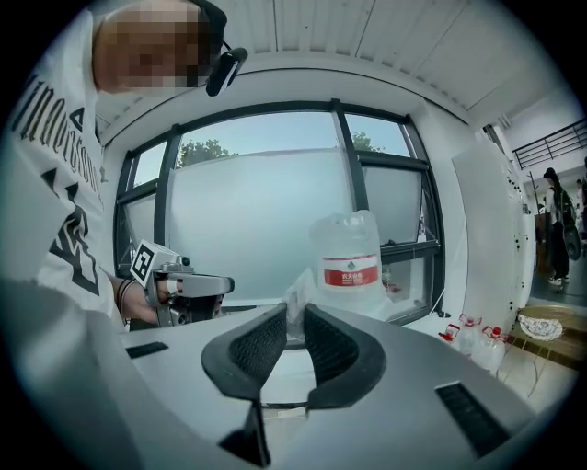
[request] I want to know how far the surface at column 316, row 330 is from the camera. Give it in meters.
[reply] Approximately 0.087 meters.
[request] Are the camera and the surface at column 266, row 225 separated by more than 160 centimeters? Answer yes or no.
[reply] No.
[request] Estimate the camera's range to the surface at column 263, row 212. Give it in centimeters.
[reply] Estimated at 106.6 centimeters.
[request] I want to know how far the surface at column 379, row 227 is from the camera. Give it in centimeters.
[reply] It's 116.4 centimeters away.
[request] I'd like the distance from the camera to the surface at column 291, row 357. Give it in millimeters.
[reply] The surface at column 291, row 357 sits about 855 millimeters away.
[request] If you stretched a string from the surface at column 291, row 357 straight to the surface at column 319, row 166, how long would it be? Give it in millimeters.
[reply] About 1544 millimeters apart.
